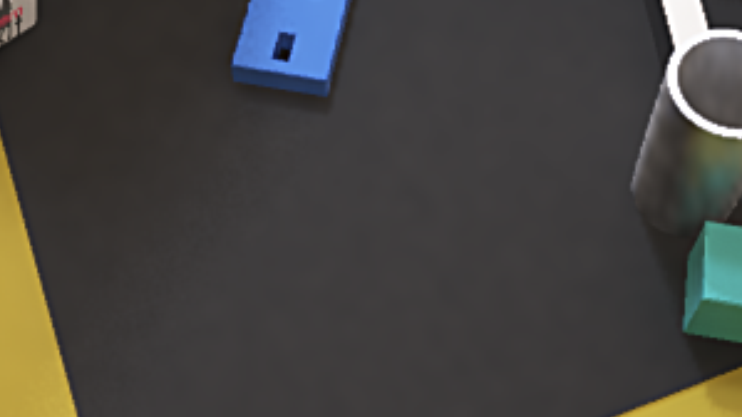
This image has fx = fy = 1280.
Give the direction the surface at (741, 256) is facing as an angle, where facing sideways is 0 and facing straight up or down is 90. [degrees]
90°
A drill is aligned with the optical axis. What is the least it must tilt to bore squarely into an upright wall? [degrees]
62°
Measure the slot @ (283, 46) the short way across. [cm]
0.7 cm
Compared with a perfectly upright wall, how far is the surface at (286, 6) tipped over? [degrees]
90°
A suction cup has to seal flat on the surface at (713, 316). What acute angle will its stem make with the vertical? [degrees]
90°
